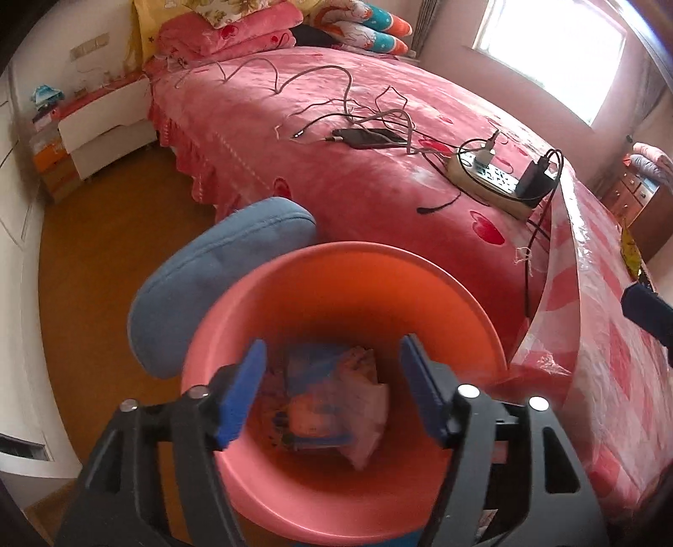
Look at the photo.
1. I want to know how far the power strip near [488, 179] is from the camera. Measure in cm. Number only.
33.1
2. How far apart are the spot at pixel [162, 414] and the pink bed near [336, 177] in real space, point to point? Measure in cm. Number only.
32.2
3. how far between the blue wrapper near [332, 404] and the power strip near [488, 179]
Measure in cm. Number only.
38.1
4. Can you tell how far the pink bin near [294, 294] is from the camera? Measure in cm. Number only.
19.3
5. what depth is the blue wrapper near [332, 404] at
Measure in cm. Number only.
21.9
